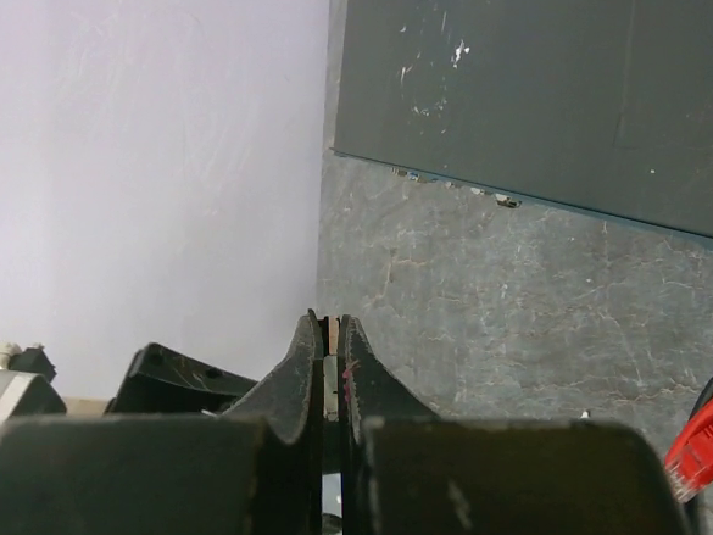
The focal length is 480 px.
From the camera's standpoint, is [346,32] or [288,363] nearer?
[288,363]

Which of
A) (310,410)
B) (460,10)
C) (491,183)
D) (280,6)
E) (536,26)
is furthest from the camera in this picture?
(280,6)

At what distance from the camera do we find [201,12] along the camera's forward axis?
2.337 ft

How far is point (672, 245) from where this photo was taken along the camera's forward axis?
0.217 meters

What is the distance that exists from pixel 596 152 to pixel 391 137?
8.50 inches

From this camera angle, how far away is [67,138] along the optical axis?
682 mm

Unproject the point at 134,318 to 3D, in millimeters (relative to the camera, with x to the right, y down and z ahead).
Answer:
(-360, 83, 760)

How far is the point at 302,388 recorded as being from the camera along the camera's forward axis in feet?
0.291

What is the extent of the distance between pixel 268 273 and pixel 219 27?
0.400 meters

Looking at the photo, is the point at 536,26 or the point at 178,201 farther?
the point at 178,201

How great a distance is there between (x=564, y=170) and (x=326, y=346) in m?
0.161

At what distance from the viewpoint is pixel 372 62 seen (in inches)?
17.29

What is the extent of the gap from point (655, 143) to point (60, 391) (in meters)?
0.845

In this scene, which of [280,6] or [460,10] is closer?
[460,10]

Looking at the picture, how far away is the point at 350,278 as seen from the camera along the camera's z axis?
2.012 ft

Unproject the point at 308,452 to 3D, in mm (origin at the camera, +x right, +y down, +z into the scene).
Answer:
(-4, 17, 43)

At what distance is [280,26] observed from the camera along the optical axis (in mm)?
754

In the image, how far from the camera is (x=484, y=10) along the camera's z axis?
277 mm

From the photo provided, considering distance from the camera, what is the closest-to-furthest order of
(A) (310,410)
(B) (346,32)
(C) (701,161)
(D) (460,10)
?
(A) (310,410) < (C) (701,161) < (D) (460,10) < (B) (346,32)

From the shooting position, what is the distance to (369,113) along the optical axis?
0.441 m

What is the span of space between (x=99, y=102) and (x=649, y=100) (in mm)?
730

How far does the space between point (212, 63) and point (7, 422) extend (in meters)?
0.659

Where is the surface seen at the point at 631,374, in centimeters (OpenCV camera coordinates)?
(13.4, 5.2, 23.6)
